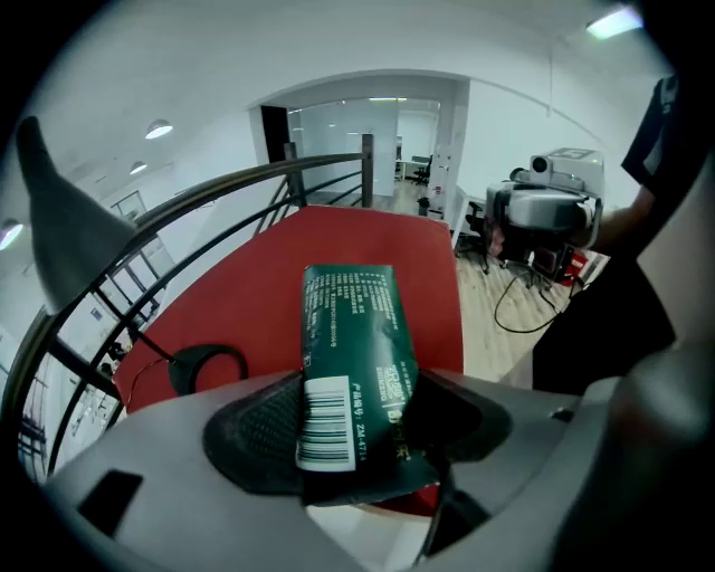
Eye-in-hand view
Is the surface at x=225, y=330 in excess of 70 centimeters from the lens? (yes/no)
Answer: No
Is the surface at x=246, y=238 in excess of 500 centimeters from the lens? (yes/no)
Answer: No
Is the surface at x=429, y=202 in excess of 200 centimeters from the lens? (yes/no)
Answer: Yes
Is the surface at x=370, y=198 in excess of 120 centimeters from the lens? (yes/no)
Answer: Yes
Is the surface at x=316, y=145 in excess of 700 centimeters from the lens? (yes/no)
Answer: No
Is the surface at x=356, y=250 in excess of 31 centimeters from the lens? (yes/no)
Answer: Yes
